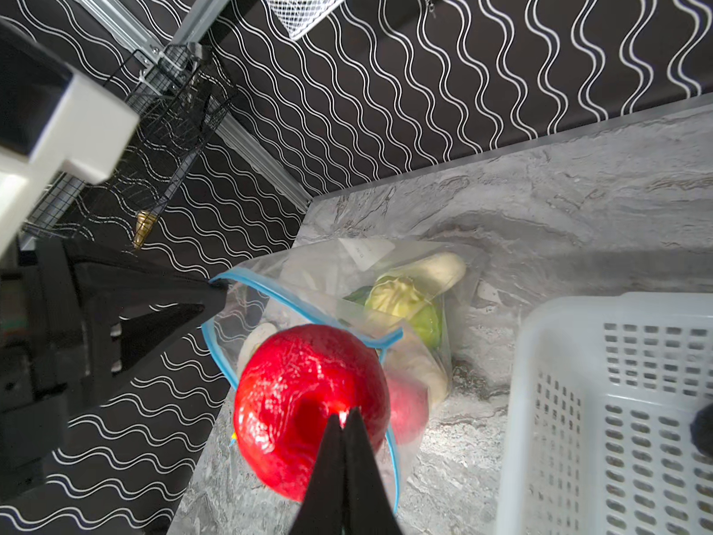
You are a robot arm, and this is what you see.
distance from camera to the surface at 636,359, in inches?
It's 9.2 inches away.

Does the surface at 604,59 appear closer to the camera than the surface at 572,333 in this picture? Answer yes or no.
No.

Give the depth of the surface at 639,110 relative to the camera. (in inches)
It's roughly 15.5 inches from the lens.

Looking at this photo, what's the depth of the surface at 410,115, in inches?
Roughly 20.5 inches.

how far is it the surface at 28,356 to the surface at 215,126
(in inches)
That's roughly 21.3 inches.

